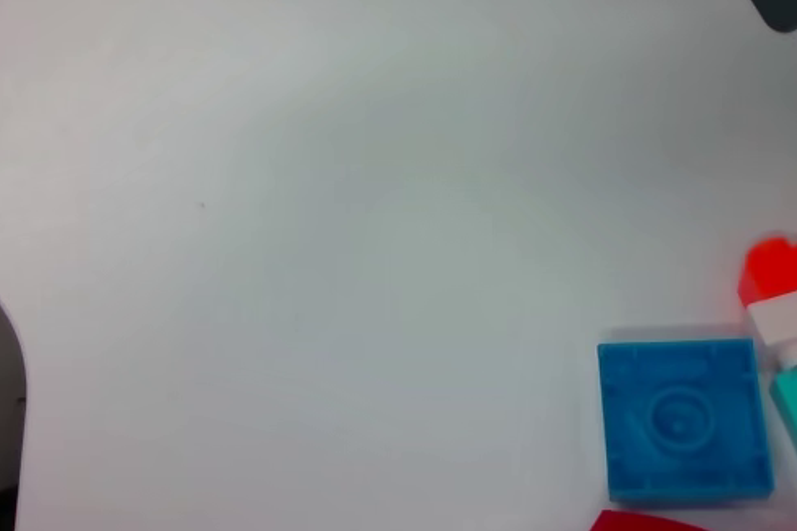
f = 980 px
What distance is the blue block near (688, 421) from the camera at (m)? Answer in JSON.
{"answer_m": 0.203}
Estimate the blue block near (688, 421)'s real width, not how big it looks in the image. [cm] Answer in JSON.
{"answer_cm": 3.2}
